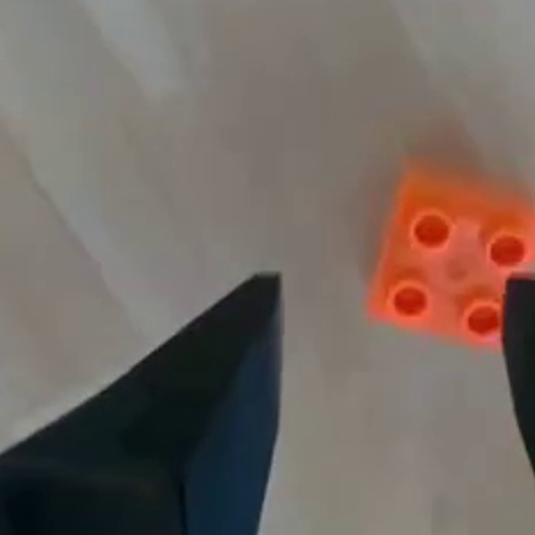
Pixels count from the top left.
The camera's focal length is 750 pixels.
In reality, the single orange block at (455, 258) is 1.2 inches wide.
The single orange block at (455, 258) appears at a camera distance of 6.5 inches.
